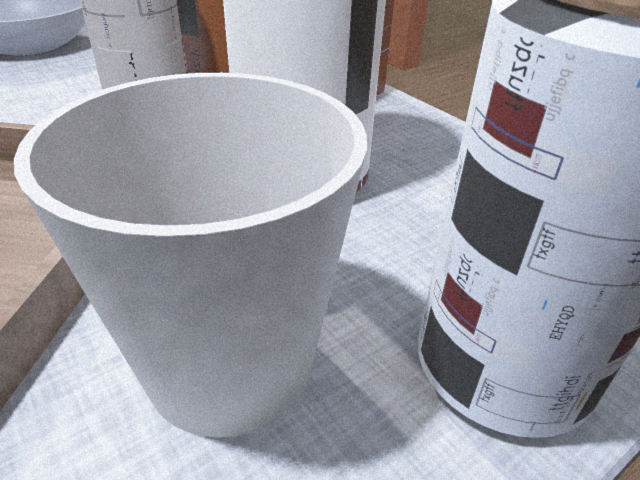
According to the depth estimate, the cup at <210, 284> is 102 mm from the camera.
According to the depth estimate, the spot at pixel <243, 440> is 155 mm from the camera.
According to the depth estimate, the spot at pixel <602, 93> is 90 mm from the camera.
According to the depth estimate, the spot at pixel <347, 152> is 130 mm from the camera.
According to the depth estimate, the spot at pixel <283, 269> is 108 mm from the camera.
